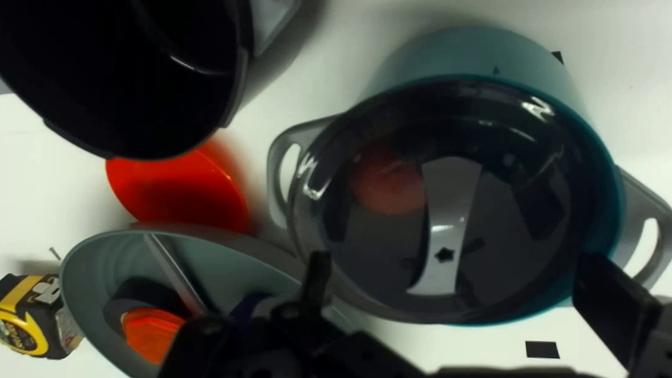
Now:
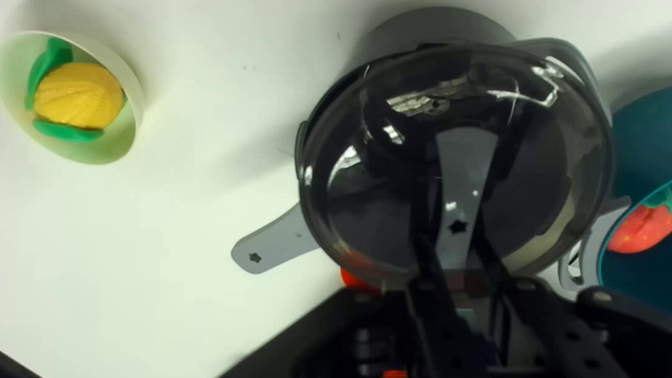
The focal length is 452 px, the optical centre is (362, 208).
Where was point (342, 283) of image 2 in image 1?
[121, 194]
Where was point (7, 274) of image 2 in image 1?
out of view
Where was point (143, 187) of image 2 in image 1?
out of view
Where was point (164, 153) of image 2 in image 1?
out of view
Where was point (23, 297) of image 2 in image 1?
out of view
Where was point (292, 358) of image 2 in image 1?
on the gripper
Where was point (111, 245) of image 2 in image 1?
out of view
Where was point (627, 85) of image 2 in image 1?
[431, 16]
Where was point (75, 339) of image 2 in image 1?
out of view
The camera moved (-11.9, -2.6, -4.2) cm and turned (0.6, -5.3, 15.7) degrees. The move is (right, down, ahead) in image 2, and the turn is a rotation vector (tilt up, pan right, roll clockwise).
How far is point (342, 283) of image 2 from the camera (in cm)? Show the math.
Same point in image 1: (121, 194)
Lens distortion: small
With the camera's turn undone = (121, 194) rotated by (-0.6, 5.3, -15.7) degrees = (177, 257)
Disparity in x = 177 − 342 = -165 px
Pixels from centre = 177 − 362 = -185 px
Depth = (focal length × move right − pixels from centre × move ahead) ÷ disparity = (452 × (-11.9) − (-185) × (-4.2)) ÷ (-165) = (-5378.8 − 777) ÷ (-165) = -6155.8 ÷ (-165) = 37.3 cm
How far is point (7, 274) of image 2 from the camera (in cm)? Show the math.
Same point in image 1: out of view, so can't triangulate
Depth ≈ 43.5 cm
